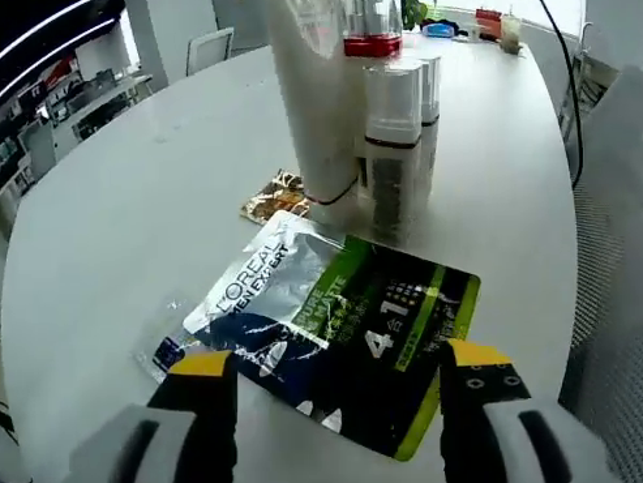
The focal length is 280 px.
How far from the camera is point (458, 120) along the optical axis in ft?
0.99

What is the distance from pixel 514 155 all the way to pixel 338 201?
219mm

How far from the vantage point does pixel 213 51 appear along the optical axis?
99.8 cm

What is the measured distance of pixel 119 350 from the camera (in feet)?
0.52

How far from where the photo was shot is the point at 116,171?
36.7 cm

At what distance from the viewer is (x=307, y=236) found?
20.2cm

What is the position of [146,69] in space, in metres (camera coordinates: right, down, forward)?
(-1.896, -1.748, 2.051)

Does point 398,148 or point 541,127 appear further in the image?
point 541,127

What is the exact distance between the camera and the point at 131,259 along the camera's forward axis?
22.0cm

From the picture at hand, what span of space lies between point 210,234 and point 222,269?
4.4cm

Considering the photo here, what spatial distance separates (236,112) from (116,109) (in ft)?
10.47

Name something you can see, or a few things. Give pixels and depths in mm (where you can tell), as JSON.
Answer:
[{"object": "flat foil sachet", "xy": [337, 327], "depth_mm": 153}, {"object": "tube", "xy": [314, 77], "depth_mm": 121}, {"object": "red band", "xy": [372, 45]}, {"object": "small gold packet", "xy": [278, 195], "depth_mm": 242}, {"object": "white table", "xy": [134, 209], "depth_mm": 275}, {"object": "white pump", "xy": [393, 109], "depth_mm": 123}]

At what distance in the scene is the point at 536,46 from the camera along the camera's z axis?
1.19 meters

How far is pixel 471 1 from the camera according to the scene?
4.234 ft

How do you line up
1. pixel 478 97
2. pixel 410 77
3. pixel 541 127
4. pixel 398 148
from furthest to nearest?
pixel 478 97 > pixel 541 127 > pixel 398 148 > pixel 410 77

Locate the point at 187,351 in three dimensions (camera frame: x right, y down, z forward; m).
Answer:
(-0.088, 0.073, 0.155)

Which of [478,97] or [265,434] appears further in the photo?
[478,97]

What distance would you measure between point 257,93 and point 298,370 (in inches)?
20.12
